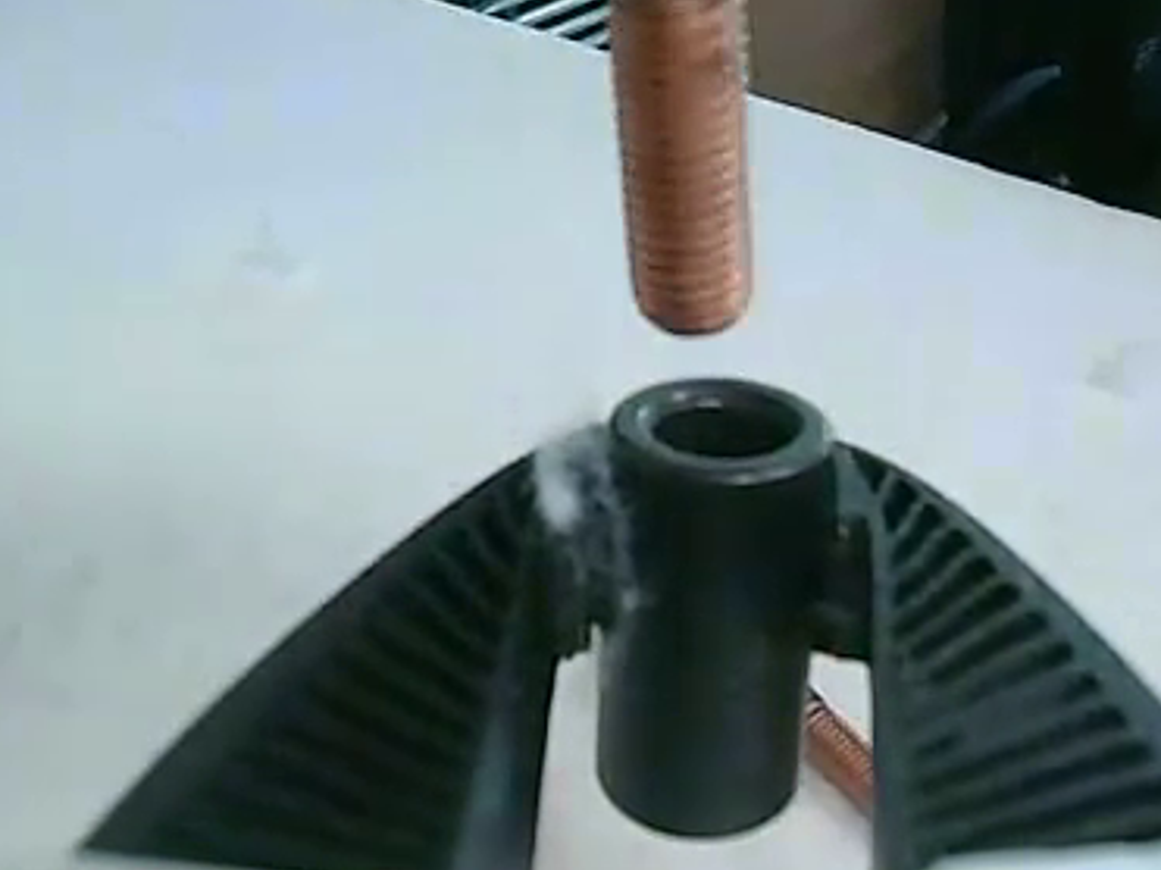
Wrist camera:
Q1. Determine the physical width of the black sleeve at (718, 596). A rough figure will do.
A1. Something like 2 cm.

Q2. Tell me the distance from the viewpoint to the black sleeve at (718, 596). A rough figure will do.
A2. 12 cm.

Q3. What is the true length of the black sleeve at (718, 596), not its size in pixels? A rough figure will do.
A3. That's around 4 cm.

